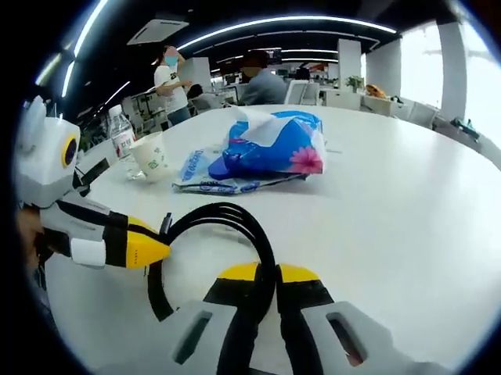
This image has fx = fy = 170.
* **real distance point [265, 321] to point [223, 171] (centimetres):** 20.5
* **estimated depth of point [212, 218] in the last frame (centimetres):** 16.5
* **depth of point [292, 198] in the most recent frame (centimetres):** 20.6
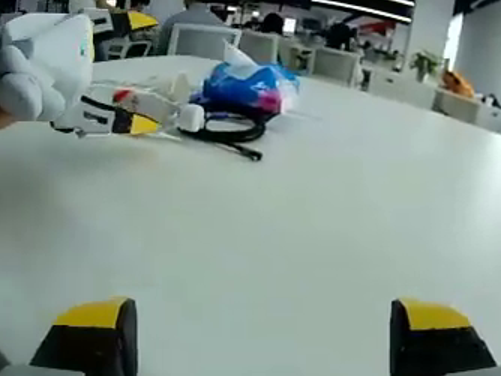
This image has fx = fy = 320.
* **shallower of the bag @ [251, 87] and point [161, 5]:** bag @ [251, 87]
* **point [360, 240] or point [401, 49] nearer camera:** point [360, 240]
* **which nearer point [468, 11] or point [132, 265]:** point [132, 265]
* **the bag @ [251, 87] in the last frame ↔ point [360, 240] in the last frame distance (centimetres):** 29.8
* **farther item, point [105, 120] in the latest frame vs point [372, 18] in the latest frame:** point [372, 18] in the latest frame
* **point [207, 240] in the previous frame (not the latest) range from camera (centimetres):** 16.3
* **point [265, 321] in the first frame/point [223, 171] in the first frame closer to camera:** point [265, 321] in the first frame
